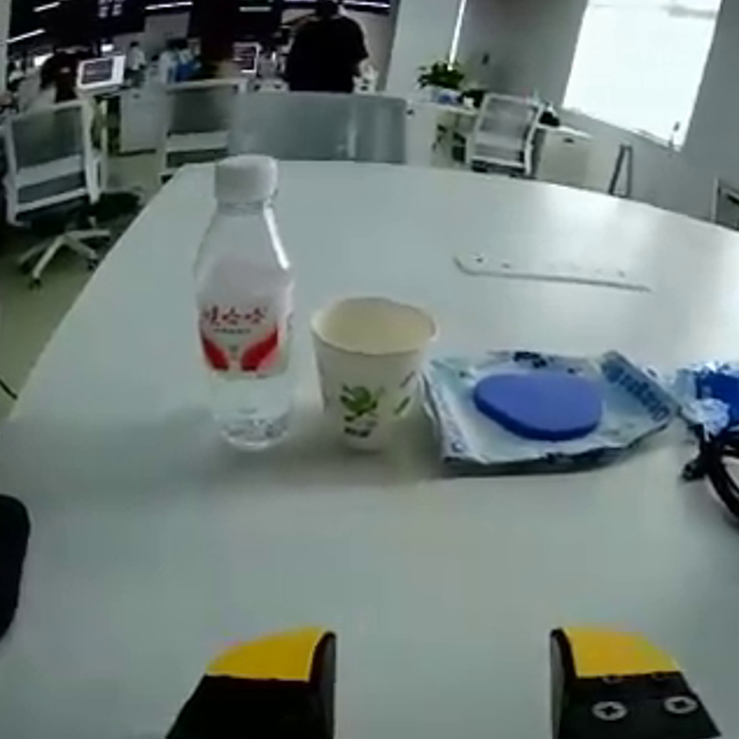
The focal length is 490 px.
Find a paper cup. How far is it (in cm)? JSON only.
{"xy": [360, 409], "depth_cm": 28.9}
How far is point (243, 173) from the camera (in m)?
0.200
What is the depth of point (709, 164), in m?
2.577
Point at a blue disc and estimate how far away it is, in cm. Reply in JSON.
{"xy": [535, 404], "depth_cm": 36.9}
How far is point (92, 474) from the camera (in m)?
0.252
